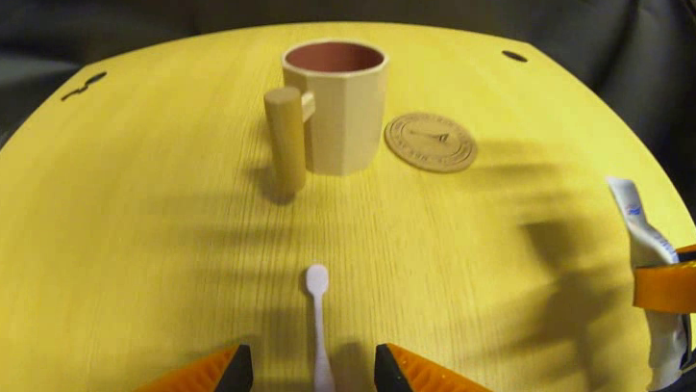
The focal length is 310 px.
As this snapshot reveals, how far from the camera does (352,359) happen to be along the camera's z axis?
0.487 ft

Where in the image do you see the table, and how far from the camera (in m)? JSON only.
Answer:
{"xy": [105, 246], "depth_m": 0.185}

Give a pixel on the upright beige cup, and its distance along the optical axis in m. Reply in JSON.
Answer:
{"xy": [335, 107], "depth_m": 0.196}

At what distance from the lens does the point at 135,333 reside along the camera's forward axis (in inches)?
5.68

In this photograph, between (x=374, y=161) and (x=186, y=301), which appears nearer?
(x=186, y=301)

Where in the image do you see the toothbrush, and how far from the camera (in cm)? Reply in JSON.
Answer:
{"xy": [323, 380], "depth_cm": 13.5}

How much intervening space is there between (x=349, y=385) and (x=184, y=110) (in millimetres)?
342

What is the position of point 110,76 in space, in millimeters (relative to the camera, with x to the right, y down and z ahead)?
(-425, -263, 400)

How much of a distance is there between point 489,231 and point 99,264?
29.8cm

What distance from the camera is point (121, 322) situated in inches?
5.82

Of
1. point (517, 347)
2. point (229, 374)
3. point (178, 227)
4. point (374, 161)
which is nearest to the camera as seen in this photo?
point (229, 374)

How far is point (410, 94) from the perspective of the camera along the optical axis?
32.7 centimetres

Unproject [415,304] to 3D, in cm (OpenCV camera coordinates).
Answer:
(4.2, 7.4, 17.3)

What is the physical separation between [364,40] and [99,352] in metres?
0.555

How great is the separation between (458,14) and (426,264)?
592mm

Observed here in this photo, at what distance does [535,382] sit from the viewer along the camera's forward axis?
132 mm

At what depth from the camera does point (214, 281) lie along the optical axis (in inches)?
6.95

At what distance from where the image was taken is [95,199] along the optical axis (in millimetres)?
216

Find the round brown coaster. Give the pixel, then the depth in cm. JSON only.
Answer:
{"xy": [431, 142], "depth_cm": 26.9}

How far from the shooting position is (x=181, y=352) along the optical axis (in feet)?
0.465

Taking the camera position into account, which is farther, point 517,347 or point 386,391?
point 517,347
